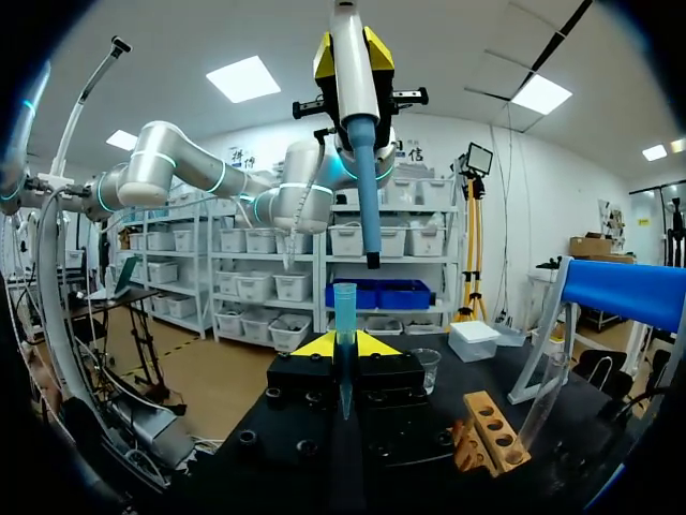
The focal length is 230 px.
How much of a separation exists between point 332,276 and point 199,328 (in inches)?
63.92

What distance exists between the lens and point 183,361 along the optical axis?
1460 mm

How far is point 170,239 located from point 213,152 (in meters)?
1.331

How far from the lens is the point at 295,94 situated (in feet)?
6.428

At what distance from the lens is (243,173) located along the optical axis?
618 mm

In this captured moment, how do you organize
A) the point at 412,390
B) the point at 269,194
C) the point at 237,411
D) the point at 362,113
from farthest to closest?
the point at 237,411, the point at 269,194, the point at 362,113, the point at 412,390

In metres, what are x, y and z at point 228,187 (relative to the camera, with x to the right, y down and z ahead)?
(-0.336, -0.179, 0.561)

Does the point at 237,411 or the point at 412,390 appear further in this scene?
the point at 237,411

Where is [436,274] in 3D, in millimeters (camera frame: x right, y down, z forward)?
(932, 245, 2229)

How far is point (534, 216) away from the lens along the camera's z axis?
82.59 inches

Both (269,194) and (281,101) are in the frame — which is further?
(281,101)

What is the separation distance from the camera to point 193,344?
5.950ft

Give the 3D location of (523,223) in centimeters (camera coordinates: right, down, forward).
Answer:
(213.5, -32.6, 212.1)

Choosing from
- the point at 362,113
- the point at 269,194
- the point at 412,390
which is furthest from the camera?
the point at 269,194

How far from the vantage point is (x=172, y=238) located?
2.285 metres

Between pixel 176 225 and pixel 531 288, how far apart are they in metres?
4.736

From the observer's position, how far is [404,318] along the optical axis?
2.183 meters

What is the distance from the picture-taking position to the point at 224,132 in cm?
255.2

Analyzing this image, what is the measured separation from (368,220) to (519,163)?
123.97 inches

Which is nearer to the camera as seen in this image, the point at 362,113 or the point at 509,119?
the point at 362,113

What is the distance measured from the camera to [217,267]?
2402 millimetres

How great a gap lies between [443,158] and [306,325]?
2.248 m

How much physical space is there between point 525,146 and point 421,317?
2649 millimetres
